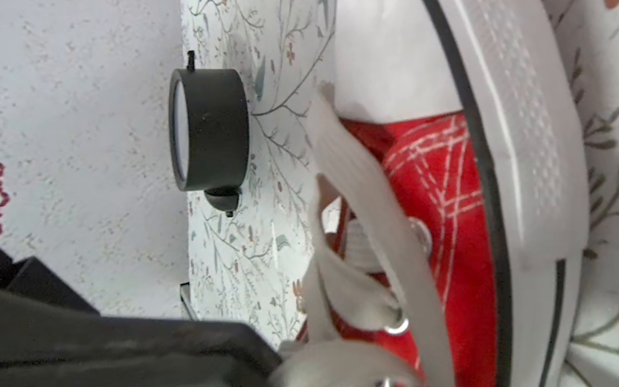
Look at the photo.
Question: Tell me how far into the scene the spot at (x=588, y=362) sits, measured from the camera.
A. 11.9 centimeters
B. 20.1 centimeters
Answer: A

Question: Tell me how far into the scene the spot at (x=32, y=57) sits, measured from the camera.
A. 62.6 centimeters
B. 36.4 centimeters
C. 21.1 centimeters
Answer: A

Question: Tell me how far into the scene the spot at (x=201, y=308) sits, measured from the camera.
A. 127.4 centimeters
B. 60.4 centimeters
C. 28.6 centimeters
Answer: B

